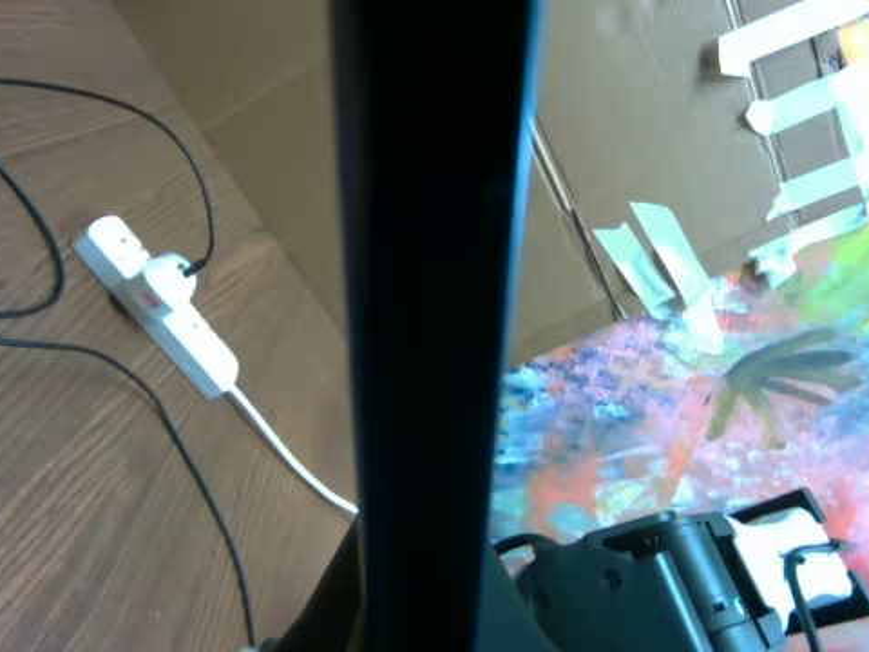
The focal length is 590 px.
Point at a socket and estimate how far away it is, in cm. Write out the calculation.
Pixel: (145, 281)
Endpoints: (97, 219), (236, 374)
Apparent size = √((236 - 97)² + (374 - 219)²) = 208 px
Real size ≈ 20.3 cm
Depth = focal length · real size / apparent size = 590 · 20.3 / 208 = 57.6 cm
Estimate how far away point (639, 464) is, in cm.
117.1
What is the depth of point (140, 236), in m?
0.63
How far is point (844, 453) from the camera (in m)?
1.14
